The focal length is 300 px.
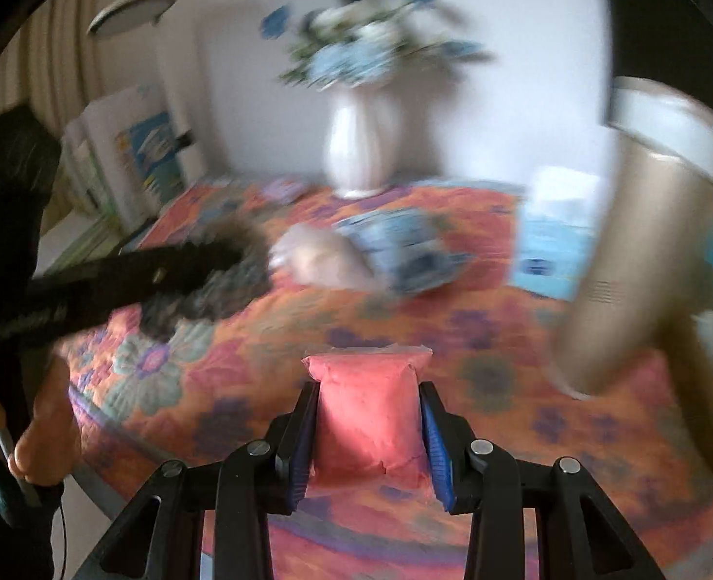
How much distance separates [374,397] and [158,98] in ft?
2.155

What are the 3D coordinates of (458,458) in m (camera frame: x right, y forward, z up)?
(0.027, 0.067, -0.044)

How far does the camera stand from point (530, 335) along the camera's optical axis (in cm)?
20.2

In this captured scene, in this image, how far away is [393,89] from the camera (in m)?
0.389

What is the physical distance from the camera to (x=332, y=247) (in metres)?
0.256

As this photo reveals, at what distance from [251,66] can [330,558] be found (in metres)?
0.626

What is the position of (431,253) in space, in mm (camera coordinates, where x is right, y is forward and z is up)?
(59, 230, 29)

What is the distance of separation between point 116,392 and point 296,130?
1.602ft

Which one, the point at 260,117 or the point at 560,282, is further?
the point at 260,117

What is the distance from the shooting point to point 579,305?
0.148 meters

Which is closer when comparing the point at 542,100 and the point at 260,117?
the point at 542,100

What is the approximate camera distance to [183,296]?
0.324 feet

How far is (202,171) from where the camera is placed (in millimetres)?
519

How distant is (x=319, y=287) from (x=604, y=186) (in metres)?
0.264

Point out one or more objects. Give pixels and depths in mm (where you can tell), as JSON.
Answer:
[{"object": "light blue tissue pack", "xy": [551, 256], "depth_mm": 200}, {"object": "pink soft packet", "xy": [367, 415], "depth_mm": 95}, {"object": "tall gold cylinder", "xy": [625, 280]}]

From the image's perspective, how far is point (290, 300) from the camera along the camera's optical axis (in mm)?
256

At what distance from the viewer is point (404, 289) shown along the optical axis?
0.223m

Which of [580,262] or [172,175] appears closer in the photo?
[580,262]
